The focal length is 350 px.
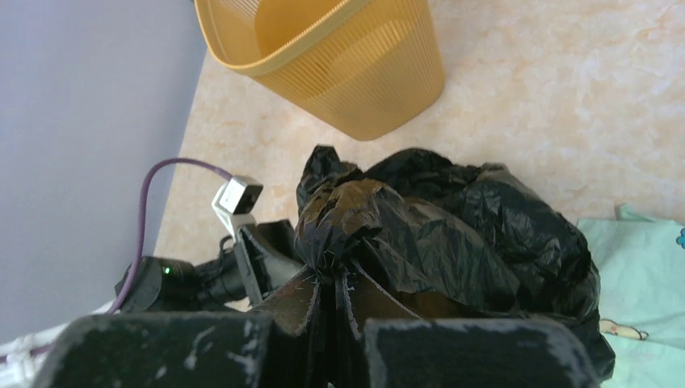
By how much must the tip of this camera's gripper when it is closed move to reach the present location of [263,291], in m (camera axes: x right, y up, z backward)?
(-0.075, -0.074, -0.198)

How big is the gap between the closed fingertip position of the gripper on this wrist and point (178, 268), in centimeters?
28.9

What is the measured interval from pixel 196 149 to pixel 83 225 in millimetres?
282

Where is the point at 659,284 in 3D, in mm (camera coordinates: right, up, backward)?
(357, -100, -389)

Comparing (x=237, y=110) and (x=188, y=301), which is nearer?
(x=188, y=301)

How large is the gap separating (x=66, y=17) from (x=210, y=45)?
1.632ft

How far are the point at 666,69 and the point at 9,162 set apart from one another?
102.8cm

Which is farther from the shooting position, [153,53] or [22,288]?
[153,53]

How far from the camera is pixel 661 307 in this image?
0.389m

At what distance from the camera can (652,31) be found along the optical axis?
45.9 centimetres

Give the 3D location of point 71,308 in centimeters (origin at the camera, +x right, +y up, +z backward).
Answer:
(-57.6, -23.7, -73.2)

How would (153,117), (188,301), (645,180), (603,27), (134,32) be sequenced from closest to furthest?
(188,301)
(645,180)
(603,27)
(134,32)
(153,117)

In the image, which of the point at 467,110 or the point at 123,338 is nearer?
the point at 123,338

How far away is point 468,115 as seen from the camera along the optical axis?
1.791 feet

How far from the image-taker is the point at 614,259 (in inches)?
15.98

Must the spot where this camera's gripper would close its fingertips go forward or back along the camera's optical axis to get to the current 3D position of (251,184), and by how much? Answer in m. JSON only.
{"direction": "forward", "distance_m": 0.258}

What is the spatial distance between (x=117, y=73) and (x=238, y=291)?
0.643 meters

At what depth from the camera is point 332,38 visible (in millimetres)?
337

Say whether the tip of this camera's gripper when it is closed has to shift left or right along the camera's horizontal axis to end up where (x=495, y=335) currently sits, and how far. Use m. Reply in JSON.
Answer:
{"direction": "right", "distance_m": 0.018}

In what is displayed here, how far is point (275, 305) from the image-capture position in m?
0.078

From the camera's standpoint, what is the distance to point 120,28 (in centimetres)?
74.3

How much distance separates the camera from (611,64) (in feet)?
1.547

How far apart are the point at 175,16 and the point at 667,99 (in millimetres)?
972

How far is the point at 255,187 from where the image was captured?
1.372 ft

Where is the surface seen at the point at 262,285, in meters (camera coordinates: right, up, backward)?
(-0.081, -0.089, -0.349)

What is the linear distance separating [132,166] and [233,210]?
1.832 feet

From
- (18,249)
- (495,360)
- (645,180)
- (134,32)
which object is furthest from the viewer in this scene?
(134,32)
